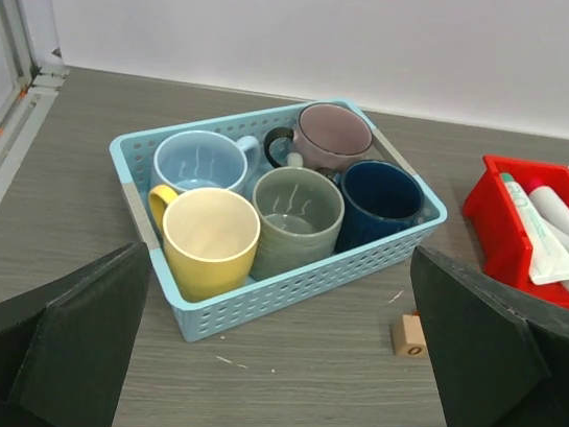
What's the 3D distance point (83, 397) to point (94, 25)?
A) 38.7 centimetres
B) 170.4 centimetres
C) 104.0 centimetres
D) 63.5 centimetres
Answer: D
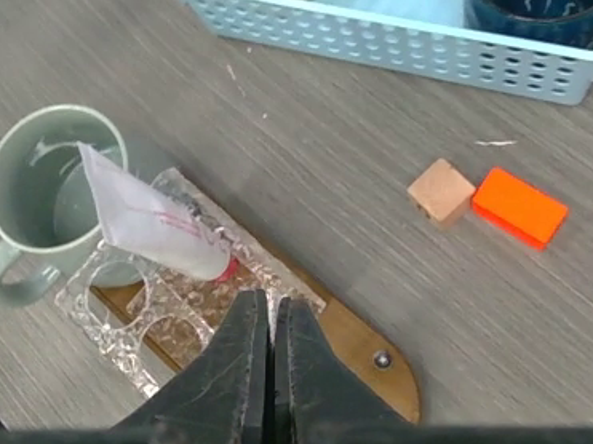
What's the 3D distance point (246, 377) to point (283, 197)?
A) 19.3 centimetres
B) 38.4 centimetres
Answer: B
